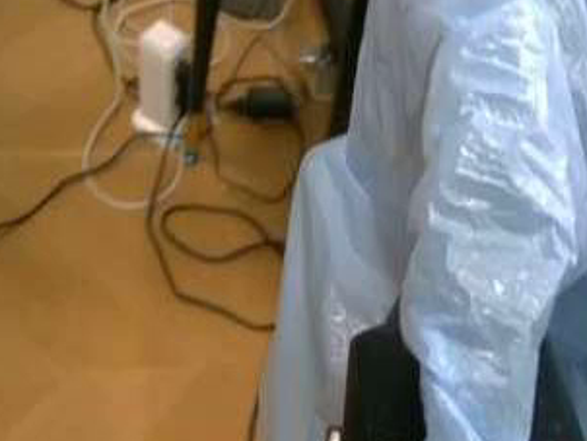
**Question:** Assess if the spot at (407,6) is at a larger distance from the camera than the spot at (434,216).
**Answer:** yes

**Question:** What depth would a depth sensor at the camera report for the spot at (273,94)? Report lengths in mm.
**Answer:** approx. 1398mm

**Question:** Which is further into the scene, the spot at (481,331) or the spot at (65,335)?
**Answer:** the spot at (65,335)

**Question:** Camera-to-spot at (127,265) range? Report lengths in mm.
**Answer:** approx. 1114mm

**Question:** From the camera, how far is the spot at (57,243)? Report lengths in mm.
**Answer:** approx. 1121mm

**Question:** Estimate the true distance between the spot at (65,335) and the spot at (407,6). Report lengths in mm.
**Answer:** approx. 982mm

